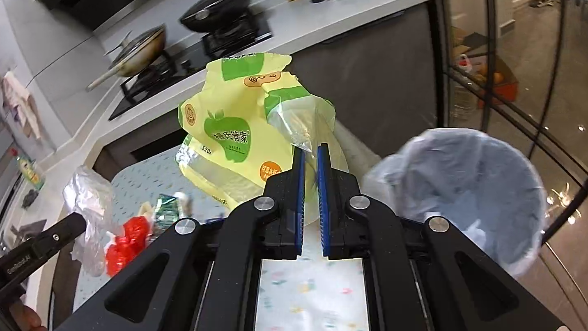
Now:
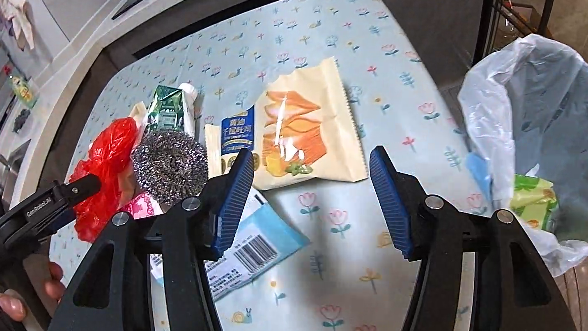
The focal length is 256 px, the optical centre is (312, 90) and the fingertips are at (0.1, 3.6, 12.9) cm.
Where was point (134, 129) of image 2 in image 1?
[146, 224]
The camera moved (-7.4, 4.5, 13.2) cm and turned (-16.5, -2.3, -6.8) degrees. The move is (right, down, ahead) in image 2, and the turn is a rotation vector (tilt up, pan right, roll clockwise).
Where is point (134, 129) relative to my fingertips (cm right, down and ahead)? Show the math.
In image 1: (146, 224)
Lens distortion: too large to triangulate
Estimated depth ≈ 24.4 cm
Right of the camera ≈ -20.9 cm
Down from the camera ≈ 4.6 cm
Offset = (right, down, depth) - fingertips = (-20.9, 4.6, 24.4) - (0.1, 3.6, 12.9) = (-21.0, 1.0, 11.5) cm
Between the fingers? no
